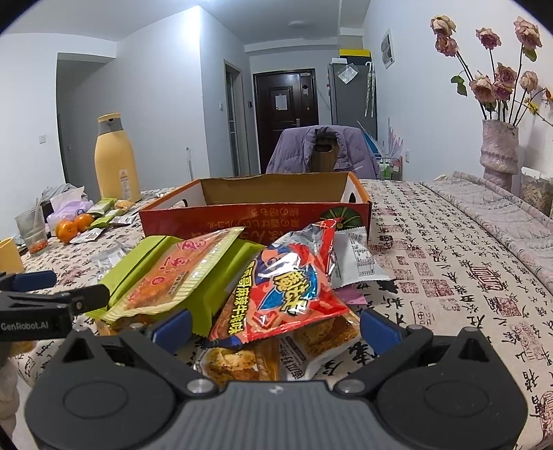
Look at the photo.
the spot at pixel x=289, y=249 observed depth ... 219 millimeters
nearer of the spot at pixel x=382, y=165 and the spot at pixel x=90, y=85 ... the spot at pixel x=382, y=165
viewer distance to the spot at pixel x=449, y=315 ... 196 millimeters
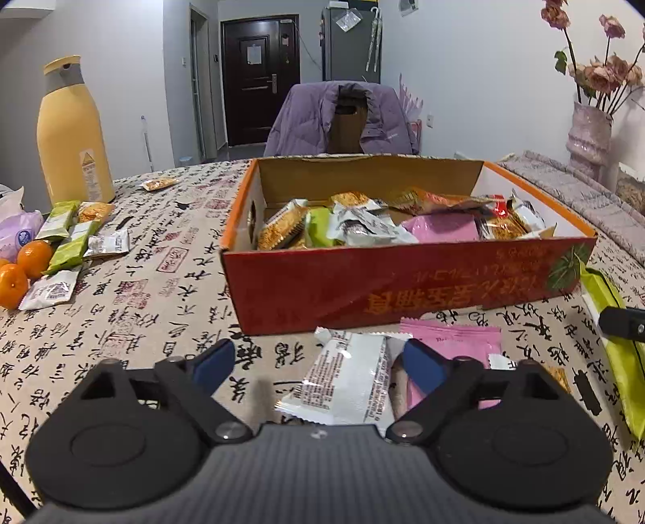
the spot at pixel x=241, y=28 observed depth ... 3248 millimeters
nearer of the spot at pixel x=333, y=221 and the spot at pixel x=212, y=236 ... the spot at pixel x=333, y=221
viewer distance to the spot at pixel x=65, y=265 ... 252 millimeters
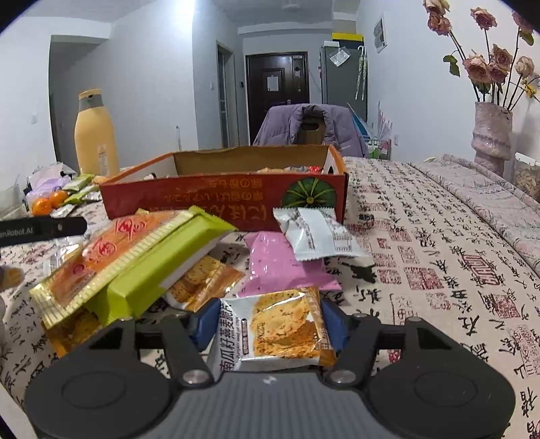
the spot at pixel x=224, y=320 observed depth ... 123 millimeters
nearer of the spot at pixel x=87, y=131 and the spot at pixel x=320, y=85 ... the spot at pixel x=87, y=131
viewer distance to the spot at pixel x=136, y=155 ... 2776 millimeters
